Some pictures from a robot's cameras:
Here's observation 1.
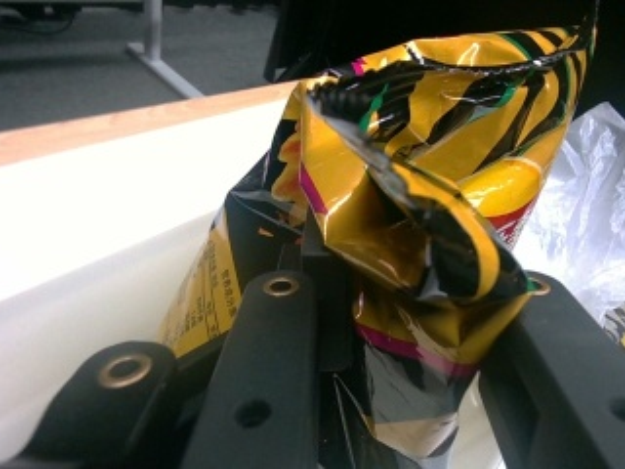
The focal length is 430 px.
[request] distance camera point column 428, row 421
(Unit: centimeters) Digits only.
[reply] 8.0
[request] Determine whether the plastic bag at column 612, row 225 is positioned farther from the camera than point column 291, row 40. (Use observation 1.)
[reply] No
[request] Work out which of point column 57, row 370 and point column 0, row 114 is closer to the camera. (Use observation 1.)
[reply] point column 57, row 370
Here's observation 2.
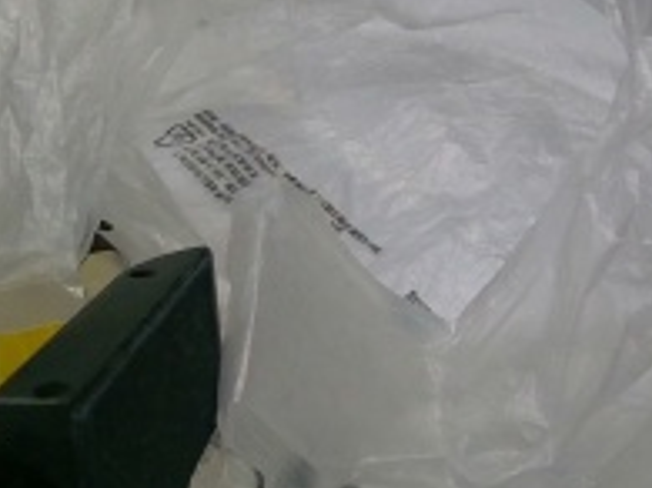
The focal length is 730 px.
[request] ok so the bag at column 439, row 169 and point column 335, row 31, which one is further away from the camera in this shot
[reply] point column 335, row 31
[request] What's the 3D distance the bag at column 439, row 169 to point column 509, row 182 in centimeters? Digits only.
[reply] 2.7
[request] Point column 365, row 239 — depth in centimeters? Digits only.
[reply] 25.1
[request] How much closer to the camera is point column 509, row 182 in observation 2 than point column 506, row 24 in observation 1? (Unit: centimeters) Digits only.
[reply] 84.0
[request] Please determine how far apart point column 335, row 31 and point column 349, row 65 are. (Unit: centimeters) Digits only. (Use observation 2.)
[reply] 1.6
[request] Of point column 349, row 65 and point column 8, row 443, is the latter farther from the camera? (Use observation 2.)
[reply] No
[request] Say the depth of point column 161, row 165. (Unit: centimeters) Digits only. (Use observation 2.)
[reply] 29.6
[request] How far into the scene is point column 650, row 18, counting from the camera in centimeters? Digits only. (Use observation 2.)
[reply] 12.4
